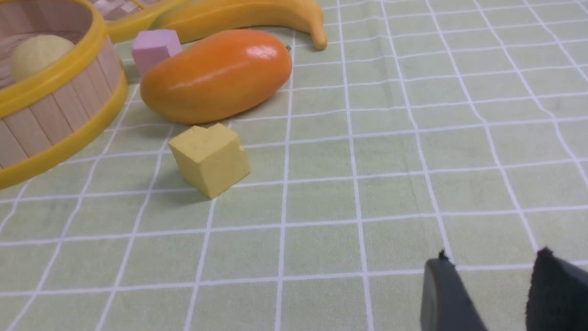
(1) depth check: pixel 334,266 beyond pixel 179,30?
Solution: No.
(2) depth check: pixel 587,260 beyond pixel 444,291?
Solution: Yes.
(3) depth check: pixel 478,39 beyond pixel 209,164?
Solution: Yes.
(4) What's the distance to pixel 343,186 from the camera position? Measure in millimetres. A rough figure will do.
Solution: 316
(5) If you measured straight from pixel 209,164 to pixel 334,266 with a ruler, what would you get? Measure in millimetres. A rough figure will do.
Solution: 107
